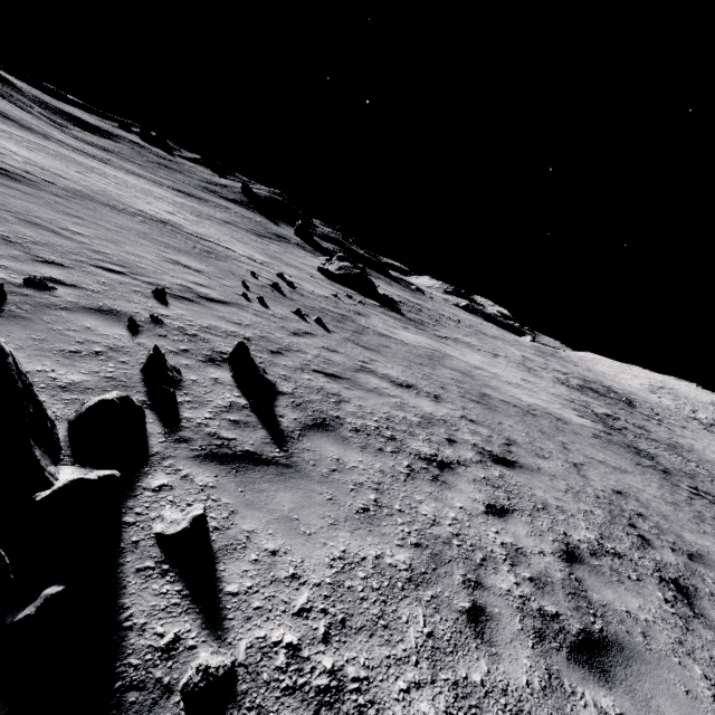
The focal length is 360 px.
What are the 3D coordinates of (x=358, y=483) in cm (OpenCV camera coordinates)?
(1, 161, 457)

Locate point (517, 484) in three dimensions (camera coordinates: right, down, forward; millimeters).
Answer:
(3043, 2407, 6785)

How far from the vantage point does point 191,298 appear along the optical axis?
8.64m

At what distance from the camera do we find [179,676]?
6.62 feet

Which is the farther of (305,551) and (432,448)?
(432,448)

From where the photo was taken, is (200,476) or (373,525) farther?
(373,525)

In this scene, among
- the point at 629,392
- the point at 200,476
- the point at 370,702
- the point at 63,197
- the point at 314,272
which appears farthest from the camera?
the point at 629,392

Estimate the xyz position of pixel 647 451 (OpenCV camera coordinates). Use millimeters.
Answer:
(13216, 4303, 16297)

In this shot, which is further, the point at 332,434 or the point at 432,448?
the point at 432,448

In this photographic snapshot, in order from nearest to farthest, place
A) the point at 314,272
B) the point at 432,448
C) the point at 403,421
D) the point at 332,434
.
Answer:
1. the point at 332,434
2. the point at 432,448
3. the point at 403,421
4. the point at 314,272

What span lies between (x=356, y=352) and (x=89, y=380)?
739 cm

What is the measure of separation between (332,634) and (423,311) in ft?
127

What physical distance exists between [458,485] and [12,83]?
99023mm

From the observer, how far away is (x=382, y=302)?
32.5 m

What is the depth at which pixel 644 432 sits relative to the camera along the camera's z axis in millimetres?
21922

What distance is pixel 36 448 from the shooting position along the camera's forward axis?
262cm

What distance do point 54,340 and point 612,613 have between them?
7.73 m

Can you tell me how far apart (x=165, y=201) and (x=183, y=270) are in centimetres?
2359

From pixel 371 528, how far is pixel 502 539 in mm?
2101

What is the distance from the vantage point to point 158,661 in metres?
2.04

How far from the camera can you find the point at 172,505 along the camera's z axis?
3059 mm

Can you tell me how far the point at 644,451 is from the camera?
628 inches

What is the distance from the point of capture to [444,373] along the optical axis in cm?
1353
